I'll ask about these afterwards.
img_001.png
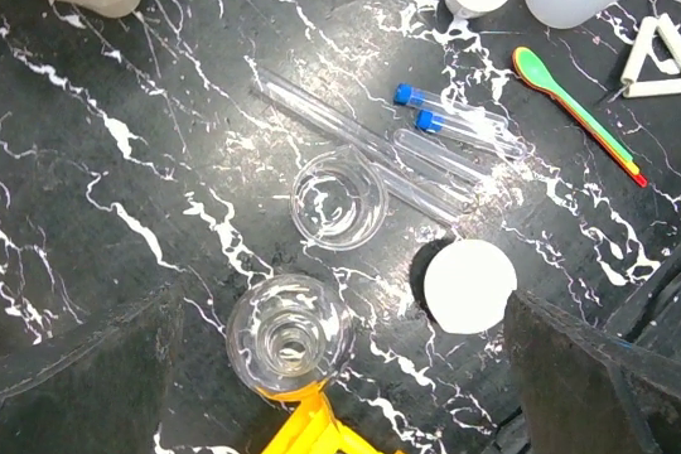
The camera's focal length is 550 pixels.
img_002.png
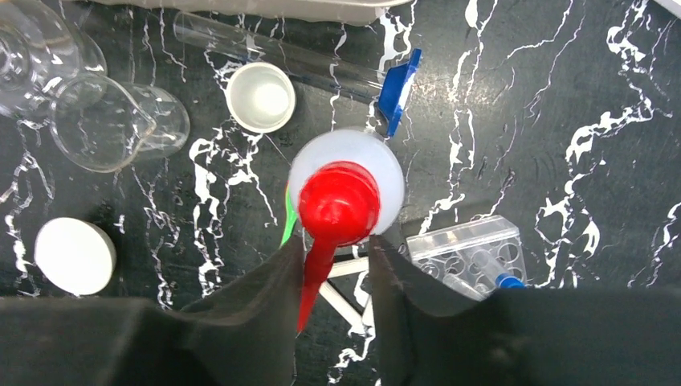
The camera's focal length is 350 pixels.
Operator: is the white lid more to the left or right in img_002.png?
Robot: left
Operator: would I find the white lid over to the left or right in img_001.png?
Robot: right
